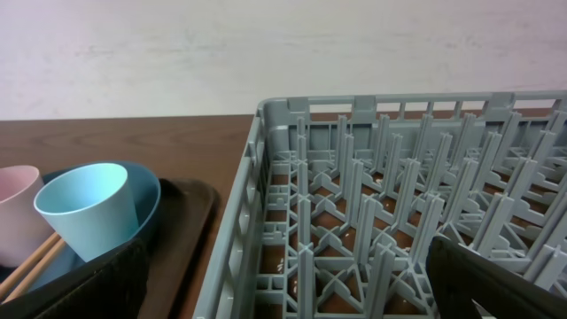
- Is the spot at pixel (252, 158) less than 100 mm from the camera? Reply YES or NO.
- NO.
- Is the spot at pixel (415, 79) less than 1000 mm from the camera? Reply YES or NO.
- YES.
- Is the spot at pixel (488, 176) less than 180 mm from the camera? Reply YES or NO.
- NO.
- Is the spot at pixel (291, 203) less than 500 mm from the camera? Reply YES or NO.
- YES.
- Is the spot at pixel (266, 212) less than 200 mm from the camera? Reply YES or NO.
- NO.
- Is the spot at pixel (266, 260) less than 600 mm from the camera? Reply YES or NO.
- YES.
